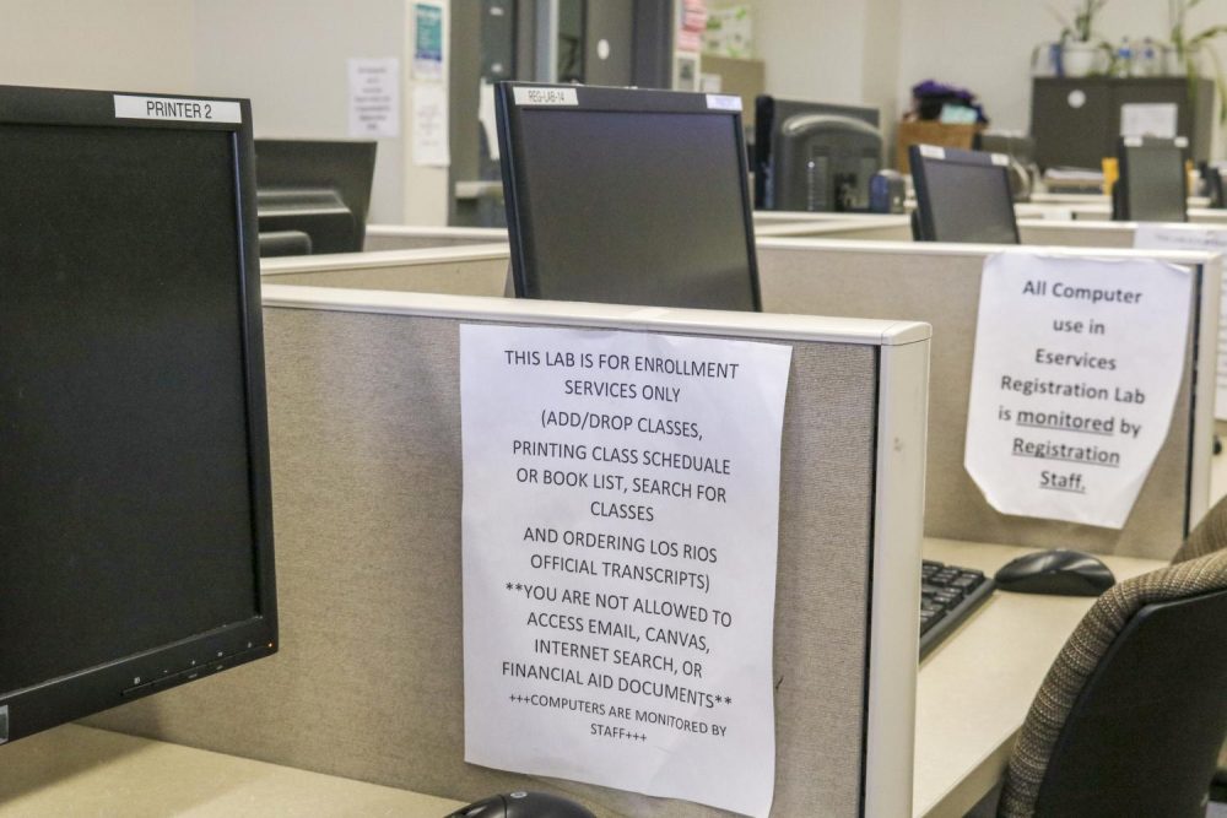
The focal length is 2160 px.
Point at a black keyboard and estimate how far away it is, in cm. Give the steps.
Position in the image: (947, 600)
Endpoints: (920, 657), (967, 568)
Apparent size = √((967 - 920)² + (657 - 568)²) = 101 px
True size ≈ 10.2 cm
Distance from the camera = focal length × true size / apparent size = 2160 × 10.2 / 101 = 218.1 cm
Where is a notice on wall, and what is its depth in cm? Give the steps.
Position in the image: (1073, 383)
Endpoints: (1041, 515), (1104, 260)
Apparent size = √((1104 - 1041)² + (515 - 260)²) = 263 px
True size ≈ 28.8 cm
Distance from the camera = focal length × true size / apparent size = 2160 × 28.8 / 263 = 236.5 cm
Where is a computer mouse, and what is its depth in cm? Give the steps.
Position in the image: (1055, 574)
Endpoints: (996, 573), (1115, 579)
Apparent size = √((1115 - 996)² + (579 - 573)²) = 119 px
True size ≈ 12.5 cm
Distance from the camera = focal length × true size / apparent size = 2160 × 12.5 / 119 = 226.9 cm
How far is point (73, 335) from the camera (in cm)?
158.1
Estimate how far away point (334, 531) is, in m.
1.78
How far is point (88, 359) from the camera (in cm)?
159.0
